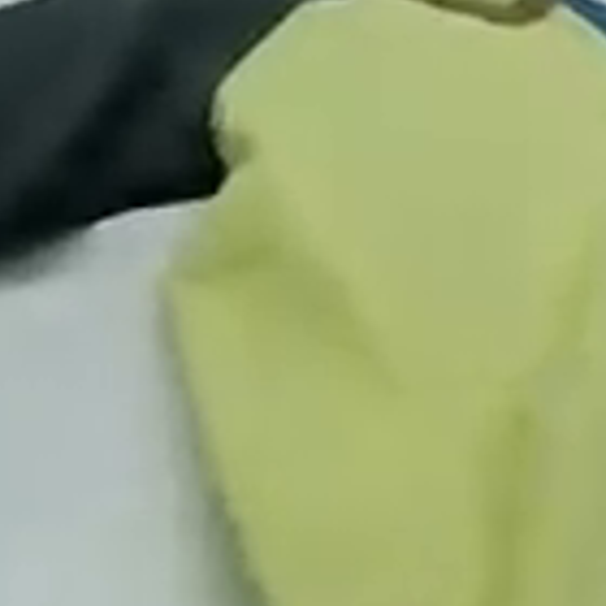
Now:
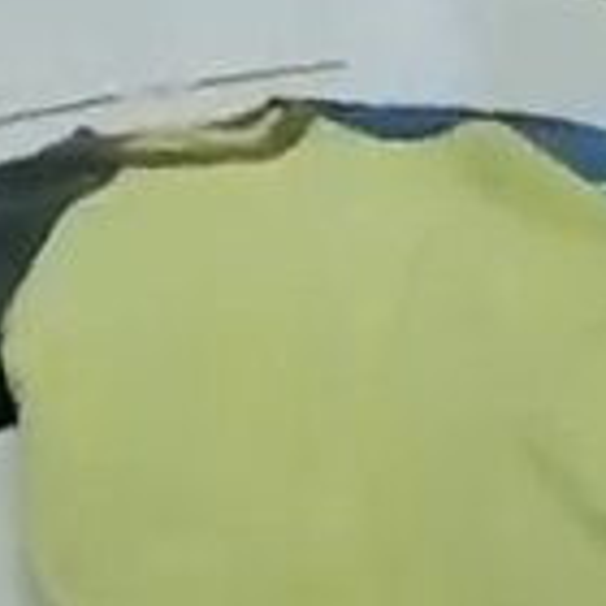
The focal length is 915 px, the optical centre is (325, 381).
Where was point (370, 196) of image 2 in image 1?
[598, 98]
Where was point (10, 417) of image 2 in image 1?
[197, 195]
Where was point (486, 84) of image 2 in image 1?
out of view
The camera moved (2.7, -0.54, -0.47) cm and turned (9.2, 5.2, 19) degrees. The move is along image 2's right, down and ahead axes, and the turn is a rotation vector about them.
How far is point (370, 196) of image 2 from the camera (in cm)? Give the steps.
Match in image 1: (598, 98)
Lens distortion: too large to triangulate
Depth by eye ≈ 42.4 cm
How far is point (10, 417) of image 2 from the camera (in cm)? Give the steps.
Match in image 1: (197, 195)
Lens distortion: too large to triangulate
Depth by eye ≈ 28.4 cm
